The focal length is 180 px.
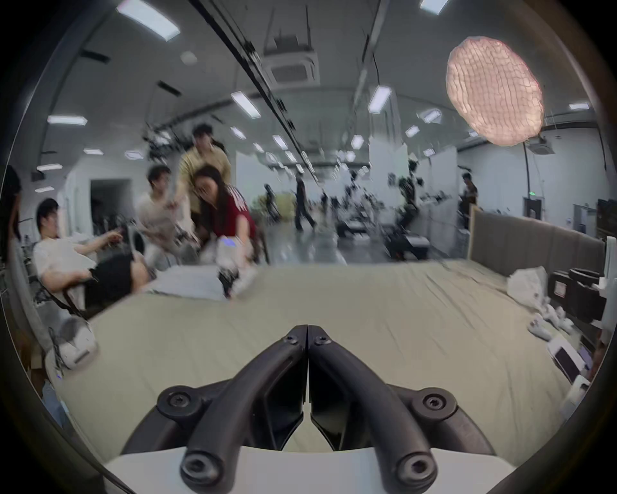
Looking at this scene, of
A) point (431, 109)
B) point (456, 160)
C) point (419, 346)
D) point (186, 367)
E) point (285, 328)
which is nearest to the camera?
point (186, 367)

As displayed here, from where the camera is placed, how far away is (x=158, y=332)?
414 mm

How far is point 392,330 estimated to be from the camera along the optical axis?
463 mm

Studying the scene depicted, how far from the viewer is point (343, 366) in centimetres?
6.9

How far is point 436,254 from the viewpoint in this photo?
8.696 ft

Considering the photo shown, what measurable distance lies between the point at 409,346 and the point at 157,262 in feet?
6.517

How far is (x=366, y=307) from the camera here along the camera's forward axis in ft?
1.968

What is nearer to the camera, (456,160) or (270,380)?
(270,380)

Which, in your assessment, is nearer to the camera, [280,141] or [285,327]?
[285,327]

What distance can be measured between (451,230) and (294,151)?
6297mm

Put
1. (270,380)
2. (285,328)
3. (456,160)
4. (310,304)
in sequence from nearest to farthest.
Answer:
(270,380)
(285,328)
(310,304)
(456,160)

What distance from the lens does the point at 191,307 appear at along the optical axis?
1.902ft

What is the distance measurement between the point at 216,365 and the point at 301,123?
767.1 centimetres

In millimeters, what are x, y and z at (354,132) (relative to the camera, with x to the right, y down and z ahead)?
(1790, -4492, 6105)

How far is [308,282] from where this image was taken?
2.712 ft

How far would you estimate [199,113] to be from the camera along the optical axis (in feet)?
12.627

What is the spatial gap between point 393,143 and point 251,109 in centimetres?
456.3

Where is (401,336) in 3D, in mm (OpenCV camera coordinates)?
(261, 251, 434)

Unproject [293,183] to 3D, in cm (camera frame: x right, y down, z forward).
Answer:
(-59.8, -253.1, 694.2)

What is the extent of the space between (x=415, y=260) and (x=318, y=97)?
6.333 m

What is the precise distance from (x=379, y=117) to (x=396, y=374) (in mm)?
6989

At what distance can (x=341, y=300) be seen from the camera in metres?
0.655

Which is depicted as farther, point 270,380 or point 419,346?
point 419,346
